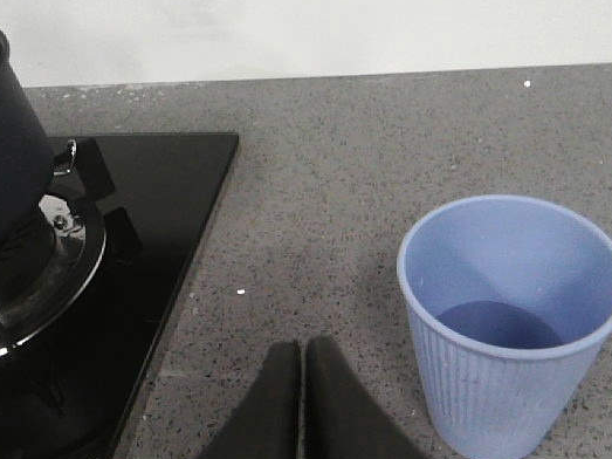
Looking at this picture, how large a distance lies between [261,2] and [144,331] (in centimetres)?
30.5

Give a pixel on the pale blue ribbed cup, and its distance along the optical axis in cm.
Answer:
[513,322], 26.8 cm

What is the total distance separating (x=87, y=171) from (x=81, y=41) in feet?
0.699

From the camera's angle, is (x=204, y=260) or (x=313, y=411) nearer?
(x=313, y=411)

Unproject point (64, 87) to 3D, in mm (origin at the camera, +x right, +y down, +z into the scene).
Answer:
(-245, -145, 586)

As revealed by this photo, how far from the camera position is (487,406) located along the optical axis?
219 mm

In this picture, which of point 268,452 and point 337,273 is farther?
point 337,273

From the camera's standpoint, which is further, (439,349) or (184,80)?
(184,80)

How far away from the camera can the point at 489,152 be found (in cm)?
42.7

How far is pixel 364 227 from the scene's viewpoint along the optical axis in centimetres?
38.9

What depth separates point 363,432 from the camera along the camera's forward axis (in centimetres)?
7.9

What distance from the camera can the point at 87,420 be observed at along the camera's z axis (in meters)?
0.302

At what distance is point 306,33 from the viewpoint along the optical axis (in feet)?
1.676

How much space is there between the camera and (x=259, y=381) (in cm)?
9.5

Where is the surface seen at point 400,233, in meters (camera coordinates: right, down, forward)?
(0.063, 0.003, 0.380)

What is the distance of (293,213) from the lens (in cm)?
40.8

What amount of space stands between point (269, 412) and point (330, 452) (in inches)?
0.50

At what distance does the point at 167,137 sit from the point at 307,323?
0.757 ft
